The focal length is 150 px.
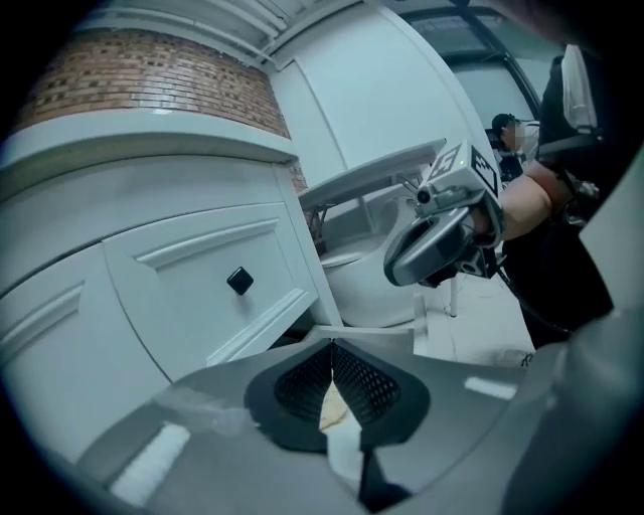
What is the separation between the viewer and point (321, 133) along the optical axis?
3.212 feet

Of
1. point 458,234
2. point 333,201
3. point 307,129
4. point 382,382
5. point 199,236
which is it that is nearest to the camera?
point 382,382

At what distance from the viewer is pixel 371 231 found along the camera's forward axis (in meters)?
1.061

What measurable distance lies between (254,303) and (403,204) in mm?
630

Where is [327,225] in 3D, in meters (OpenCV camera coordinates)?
(0.021, -0.258, 1.171)

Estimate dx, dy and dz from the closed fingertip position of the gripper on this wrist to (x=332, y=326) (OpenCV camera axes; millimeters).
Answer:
(11, 108, 234)

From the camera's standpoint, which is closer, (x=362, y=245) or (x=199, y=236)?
(x=199, y=236)

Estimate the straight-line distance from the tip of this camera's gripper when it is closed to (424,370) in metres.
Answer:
0.069

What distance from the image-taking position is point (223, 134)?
6.37 inches

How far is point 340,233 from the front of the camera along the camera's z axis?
115.5 centimetres

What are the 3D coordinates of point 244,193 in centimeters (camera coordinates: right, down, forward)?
(-13.5, -10.9, 22.5)

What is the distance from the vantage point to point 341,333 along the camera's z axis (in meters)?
0.317

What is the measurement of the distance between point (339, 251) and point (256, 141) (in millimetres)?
574

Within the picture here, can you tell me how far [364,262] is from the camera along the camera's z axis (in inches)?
23.93

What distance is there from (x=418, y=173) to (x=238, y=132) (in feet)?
2.887

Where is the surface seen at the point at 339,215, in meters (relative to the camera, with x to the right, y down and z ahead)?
(0.112, -0.325, 1.118)

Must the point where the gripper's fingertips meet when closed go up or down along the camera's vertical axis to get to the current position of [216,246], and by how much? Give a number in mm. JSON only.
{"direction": "up", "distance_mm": 69}

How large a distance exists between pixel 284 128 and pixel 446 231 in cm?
150.1

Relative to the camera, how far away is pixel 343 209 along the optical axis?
1.093 metres

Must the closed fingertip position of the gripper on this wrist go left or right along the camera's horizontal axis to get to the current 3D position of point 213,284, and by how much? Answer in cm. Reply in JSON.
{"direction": "left", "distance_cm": 14.9}

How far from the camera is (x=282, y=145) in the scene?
269mm

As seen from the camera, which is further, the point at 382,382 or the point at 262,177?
the point at 262,177

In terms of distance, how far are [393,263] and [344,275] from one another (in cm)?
51.3

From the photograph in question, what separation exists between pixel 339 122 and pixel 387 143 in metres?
0.398

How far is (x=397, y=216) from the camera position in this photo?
569mm

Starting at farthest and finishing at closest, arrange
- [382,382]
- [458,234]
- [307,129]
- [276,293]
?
[307,129] > [276,293] > [458,234] > [382,382]

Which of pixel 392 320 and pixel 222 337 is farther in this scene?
pixel 392 320
